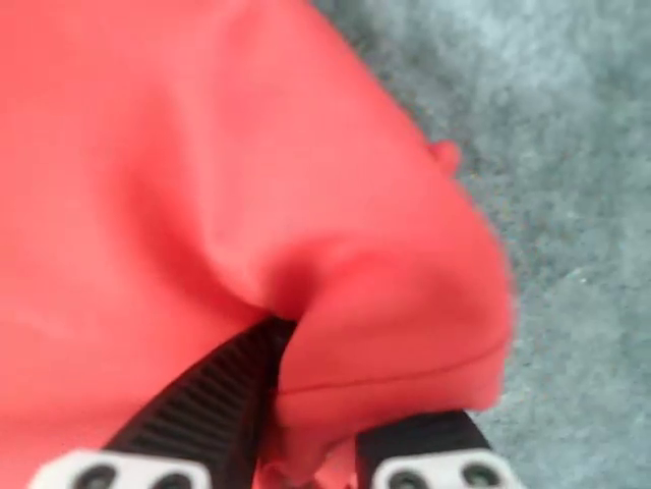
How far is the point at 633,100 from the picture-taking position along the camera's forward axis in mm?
94

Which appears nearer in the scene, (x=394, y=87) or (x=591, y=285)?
(x=394, y=87)

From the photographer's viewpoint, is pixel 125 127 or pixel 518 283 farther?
pixel 518 283

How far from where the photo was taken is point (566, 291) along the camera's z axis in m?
0.117

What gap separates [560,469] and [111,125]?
6.45 inches

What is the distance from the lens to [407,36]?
0.090m

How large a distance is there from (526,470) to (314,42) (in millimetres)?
145

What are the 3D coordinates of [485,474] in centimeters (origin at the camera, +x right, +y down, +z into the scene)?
(2.5, 3.8, 7.6)

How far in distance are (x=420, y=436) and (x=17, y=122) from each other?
0.101 m

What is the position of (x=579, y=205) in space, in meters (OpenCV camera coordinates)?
(0.056, -0.009, 0.106)

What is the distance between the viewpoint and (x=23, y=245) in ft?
0.346

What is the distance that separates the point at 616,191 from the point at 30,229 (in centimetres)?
13.3

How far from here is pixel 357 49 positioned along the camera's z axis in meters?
0.090

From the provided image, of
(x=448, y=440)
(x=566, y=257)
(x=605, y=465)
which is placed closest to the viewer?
(x=448, y=440)

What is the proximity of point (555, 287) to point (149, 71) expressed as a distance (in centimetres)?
10.6

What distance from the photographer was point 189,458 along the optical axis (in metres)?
0.079

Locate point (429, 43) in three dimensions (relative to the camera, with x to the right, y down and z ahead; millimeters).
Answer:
(19, -40, 91)

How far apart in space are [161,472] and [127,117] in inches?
2.61

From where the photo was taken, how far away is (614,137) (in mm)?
98

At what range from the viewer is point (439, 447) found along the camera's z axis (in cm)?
8.1

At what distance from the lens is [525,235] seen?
0.110m

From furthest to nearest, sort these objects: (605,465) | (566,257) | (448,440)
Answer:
1. (605,465)
2. (566,257)
3. (448,440)

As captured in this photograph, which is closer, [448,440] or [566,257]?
[448,440]
